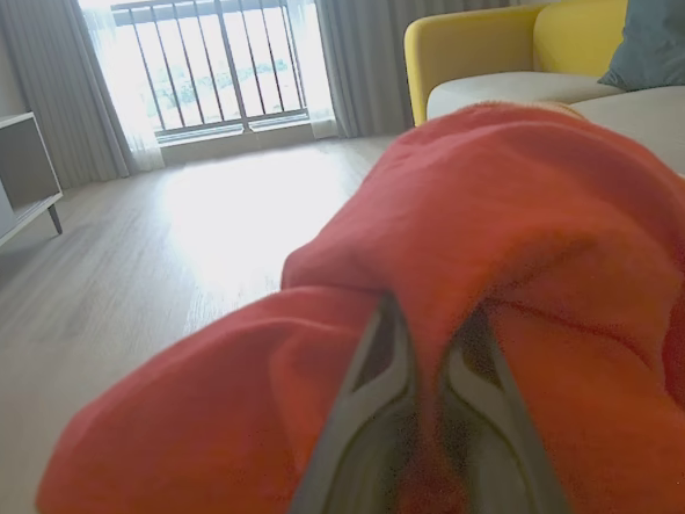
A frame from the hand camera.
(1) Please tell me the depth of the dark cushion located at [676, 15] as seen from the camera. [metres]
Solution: about 1.517 metres
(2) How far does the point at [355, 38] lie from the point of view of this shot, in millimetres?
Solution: about 3285 millimetres
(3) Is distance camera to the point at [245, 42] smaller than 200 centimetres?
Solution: no
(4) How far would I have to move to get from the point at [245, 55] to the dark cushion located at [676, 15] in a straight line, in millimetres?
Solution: about 2430 millimetres
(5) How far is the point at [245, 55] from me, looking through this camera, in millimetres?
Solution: about 3354 millimetres
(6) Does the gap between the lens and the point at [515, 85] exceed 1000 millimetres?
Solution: yes
